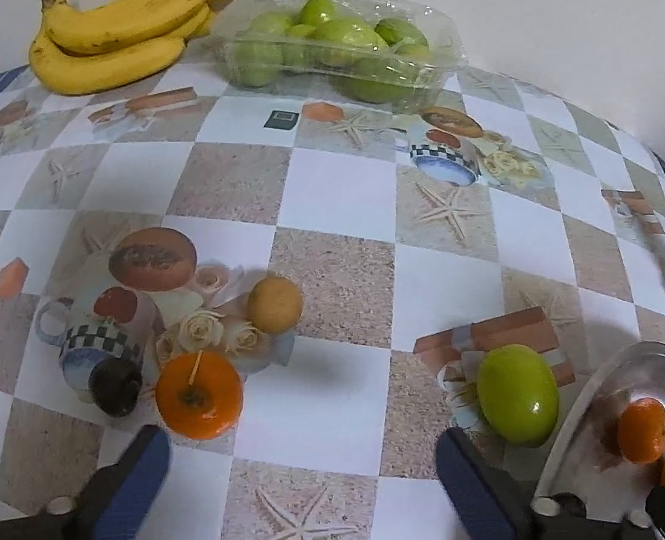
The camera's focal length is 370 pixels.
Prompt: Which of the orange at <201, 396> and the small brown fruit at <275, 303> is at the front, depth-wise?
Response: The orange is nearer.

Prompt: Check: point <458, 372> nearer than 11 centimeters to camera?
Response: no

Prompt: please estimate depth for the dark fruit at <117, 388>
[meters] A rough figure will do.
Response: Around 0.14 meters.

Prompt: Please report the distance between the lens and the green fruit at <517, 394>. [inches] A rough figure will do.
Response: Estimated at 6 inches.

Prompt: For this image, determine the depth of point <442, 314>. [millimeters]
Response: 191 millimeters from the camera.

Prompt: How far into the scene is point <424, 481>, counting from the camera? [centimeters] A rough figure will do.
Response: Roughly 15 centimeters from the viewpoint.

